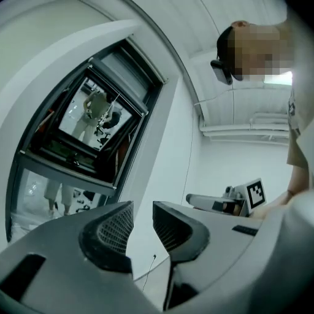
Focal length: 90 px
Give me the range from the camera to the spot at pixel x=151, y=108. 96.6 centimeters.
How far away does the spot at pixel x=140, y=120 sit from the point where this was shot? 88.6 centimeters.
The spot at pixel x=151, y=108 from the spot at pixel x=140, y=120, distance? 22.2 centimeters.
